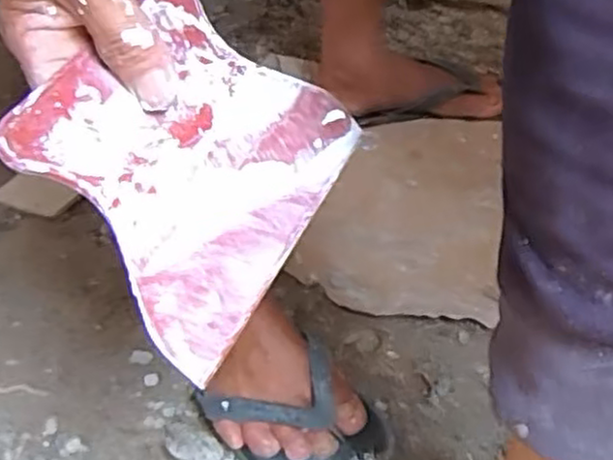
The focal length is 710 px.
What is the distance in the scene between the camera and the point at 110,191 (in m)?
0.300

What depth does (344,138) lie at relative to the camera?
15.40 inches

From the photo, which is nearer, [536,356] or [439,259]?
[536,356]

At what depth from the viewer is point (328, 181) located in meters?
0.381

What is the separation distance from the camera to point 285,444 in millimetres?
587

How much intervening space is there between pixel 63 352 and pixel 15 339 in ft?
0.173

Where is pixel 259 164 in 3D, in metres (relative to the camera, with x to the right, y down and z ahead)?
(-0.023, -0.032, 0.350)

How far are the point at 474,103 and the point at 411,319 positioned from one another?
0.333 m

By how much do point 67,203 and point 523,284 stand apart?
28.21 inches

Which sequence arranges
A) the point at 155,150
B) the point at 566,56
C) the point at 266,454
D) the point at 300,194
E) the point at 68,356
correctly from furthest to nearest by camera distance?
the point at 68,356 > the point at 266,454 > the point at 300,194 > the point at 155,150 > the point at 566,56

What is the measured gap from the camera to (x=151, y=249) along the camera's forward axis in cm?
30.4

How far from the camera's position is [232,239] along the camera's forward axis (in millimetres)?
331

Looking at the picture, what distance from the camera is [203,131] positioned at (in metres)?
0.335

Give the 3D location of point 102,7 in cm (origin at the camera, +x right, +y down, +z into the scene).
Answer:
(-8.3, -9.1, 29.0)

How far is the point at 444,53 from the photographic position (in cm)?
101.9

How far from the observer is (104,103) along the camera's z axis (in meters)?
0.312

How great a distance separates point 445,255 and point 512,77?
0.498 meters

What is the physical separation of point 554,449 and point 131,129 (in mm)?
223

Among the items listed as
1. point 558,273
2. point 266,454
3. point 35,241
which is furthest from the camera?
point 35,241

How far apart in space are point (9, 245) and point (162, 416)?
0.334 m

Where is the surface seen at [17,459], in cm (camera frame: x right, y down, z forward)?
(-25.1, 19.9, 63.5)

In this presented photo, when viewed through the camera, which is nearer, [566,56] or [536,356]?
[566,56]

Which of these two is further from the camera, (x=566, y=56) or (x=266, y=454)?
(x=266, y=454)
